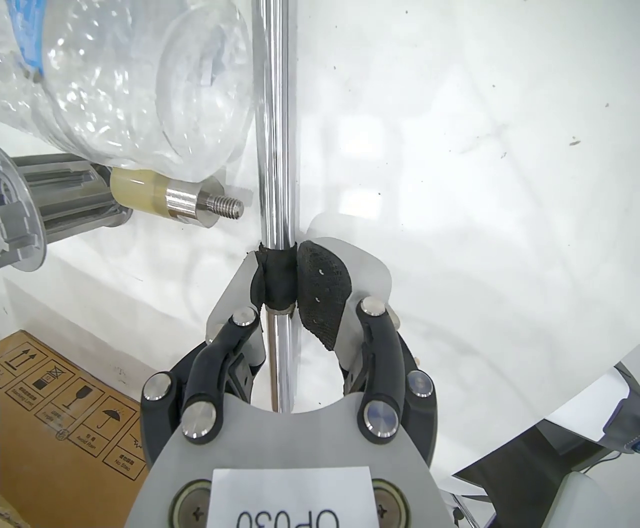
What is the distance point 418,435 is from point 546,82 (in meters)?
0.116

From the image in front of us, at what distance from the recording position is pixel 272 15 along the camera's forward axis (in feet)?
0.257

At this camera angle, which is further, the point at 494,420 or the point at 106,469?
the point at 106,469

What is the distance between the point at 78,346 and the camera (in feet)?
0.668

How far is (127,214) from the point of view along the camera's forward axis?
5.36 inches

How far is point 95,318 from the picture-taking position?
17.9cm

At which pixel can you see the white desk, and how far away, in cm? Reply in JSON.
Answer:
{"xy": [475, 149], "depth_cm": 8.2}

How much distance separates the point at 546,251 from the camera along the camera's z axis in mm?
87

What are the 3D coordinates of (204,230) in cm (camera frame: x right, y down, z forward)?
(-5.4, -1.1, 12.5)

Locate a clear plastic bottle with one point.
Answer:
(126, 74)

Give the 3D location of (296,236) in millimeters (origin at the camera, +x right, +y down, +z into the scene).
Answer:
(-5, -7, 110)

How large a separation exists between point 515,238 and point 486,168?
3.1 centimetres

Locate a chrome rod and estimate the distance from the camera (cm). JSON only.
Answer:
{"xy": [271, 126], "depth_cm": 9.1}

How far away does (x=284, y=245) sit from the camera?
10.8 centimetres

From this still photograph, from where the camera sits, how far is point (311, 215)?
0.348ft

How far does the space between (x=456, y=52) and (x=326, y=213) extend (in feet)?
0.237

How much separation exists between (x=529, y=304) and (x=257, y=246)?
0.130 metres

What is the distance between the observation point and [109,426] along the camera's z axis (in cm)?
20.1

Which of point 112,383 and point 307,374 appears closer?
point 307,374

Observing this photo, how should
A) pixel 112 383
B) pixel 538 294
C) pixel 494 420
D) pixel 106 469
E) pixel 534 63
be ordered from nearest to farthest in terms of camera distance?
pixel 534 63, pixel 538 294, pixel 494 420, pixel 106 469, pixel 112 383
